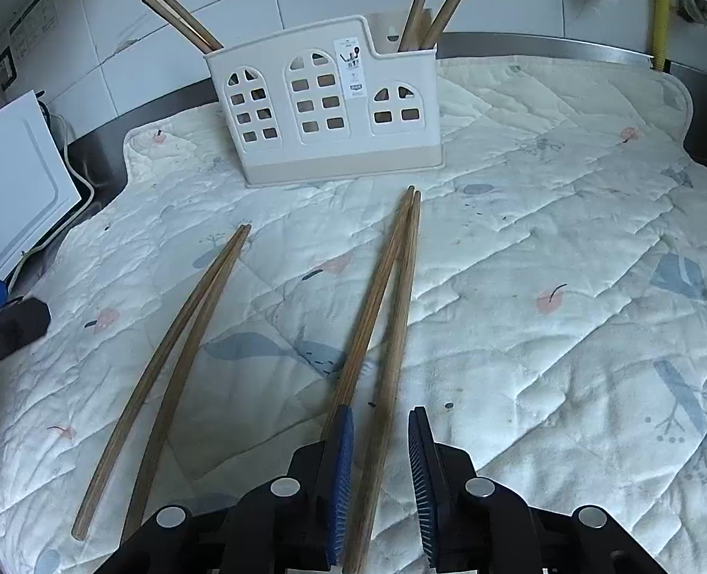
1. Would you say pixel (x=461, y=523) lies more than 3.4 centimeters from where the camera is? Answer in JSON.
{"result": true}
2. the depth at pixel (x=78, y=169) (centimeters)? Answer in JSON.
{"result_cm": 56.3}
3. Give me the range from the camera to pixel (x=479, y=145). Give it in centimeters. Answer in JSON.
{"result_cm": 33.9}
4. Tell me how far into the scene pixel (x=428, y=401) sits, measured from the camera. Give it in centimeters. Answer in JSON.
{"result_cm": 14.4}
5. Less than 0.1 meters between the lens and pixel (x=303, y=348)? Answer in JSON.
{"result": false}
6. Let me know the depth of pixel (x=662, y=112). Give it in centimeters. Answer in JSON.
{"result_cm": 29.3}
